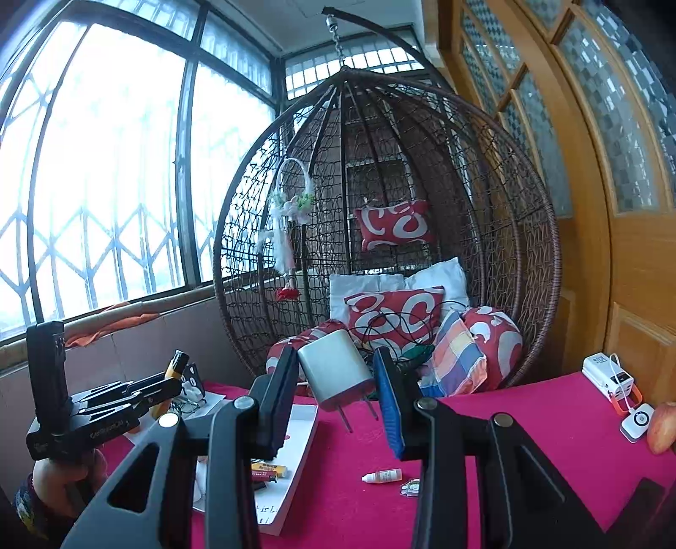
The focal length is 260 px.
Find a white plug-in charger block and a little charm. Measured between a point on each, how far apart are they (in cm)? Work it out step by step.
White plug-in charger block: pixel (335, 371), depth ≈ 10.7 cm
Little charm: pixel (410, 485), depth ≈ 28.5 cm
Difference in the image plane ≈ 27.8 cm
Depth difference = 28.5 − 10.7 = 17.8 cm
Distance = √(difference in the image plane² + depth difference²) = √(27.8² + 17.8²) = 33.0 cm
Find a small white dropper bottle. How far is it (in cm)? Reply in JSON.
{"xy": [383, 476], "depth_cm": 31.2}
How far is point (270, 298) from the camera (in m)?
0.937
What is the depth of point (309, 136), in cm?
81.8
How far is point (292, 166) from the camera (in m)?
0.889
